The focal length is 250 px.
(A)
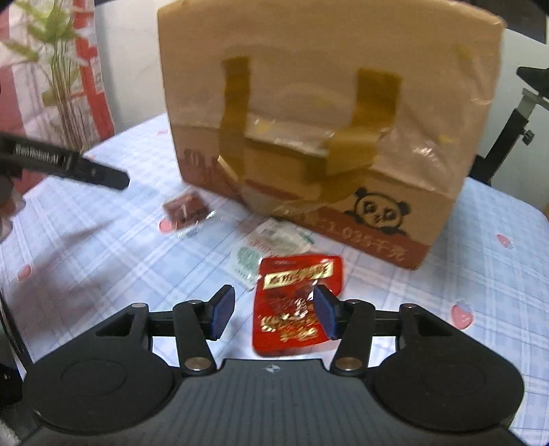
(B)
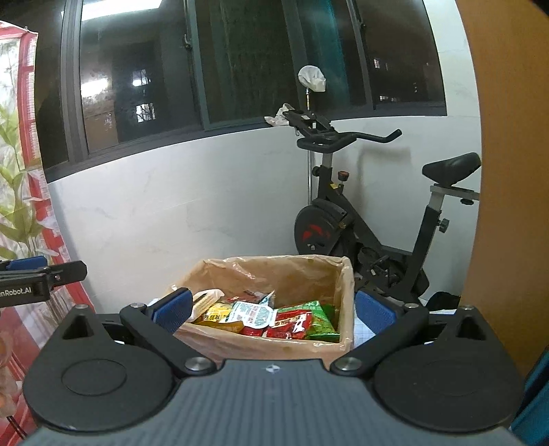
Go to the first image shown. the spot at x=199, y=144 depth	26 cm
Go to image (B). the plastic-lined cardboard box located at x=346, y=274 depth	41 cm
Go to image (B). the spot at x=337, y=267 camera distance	45 cm
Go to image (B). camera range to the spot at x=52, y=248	73 cm
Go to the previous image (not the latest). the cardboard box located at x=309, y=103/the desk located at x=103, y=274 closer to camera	the cardboard box
